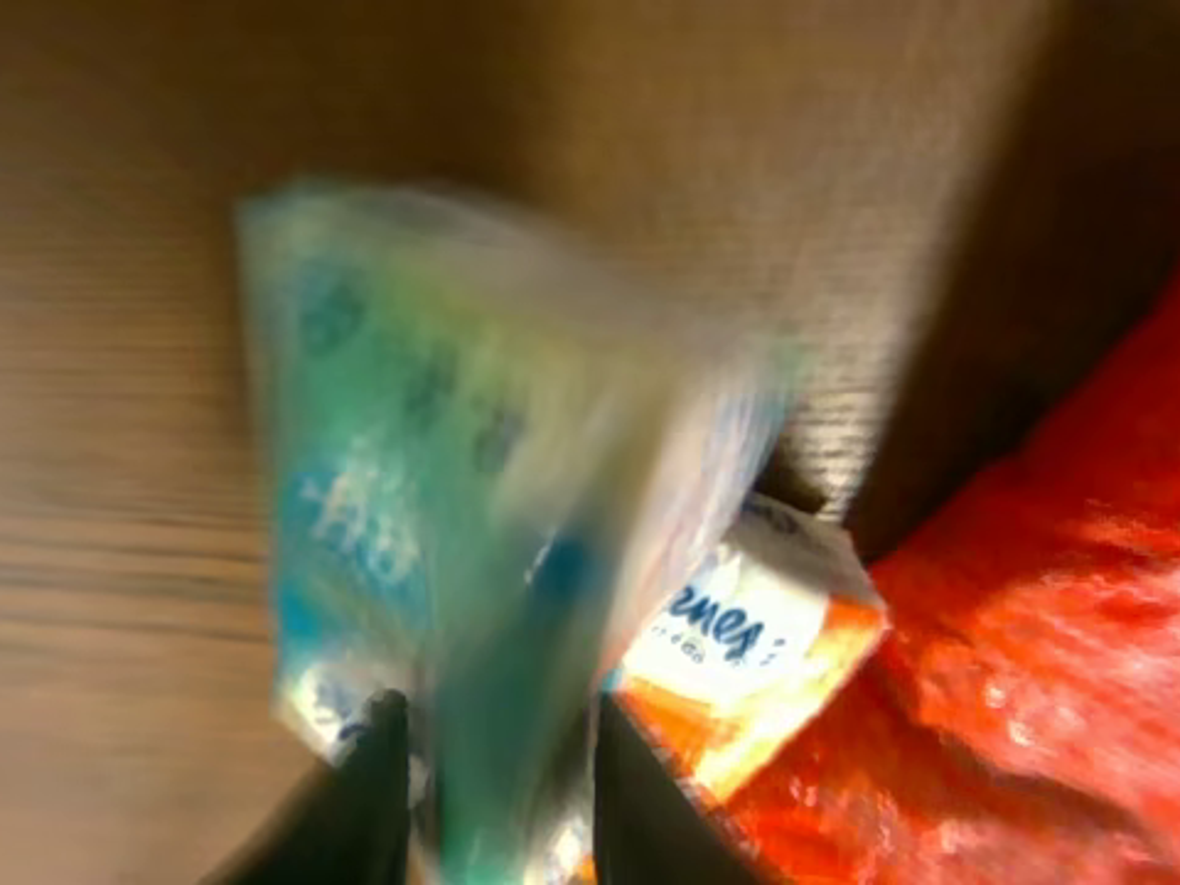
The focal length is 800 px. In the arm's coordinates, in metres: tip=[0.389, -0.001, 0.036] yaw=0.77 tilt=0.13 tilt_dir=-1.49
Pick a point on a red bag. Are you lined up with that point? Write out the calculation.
Red bag: pixel (1053, 741)
Spot straight below the gripper: (519, 513)
Offset right in the image ≈ 0.077 m
Offset up in the image ≈ -0.015 m
Image right, in the arm's axes = (cos(yaw), sin(yaw)) = (cos(0.77), sin(0.77)) = (0.718, 0.696)
Image up, in the arm's axes = (-sin(yaw), cos(yaw)) = (-0.696, 0.718)
Move = offset right × image right + offset up × image up = 0.077 × (0.718, 0.696) + (-0.015) × (-0.696, 0.718) = (0.066, 0.043) m
Target = tip + move = (0.389, -0.001) + (0.066, 0.043) = (0.455, 0.042) m
Length of the move = √(0.066² + 0.043²) = 0.079 m
Lined up (within 0.02 m)? 0.079 ≥ 0.02, so no
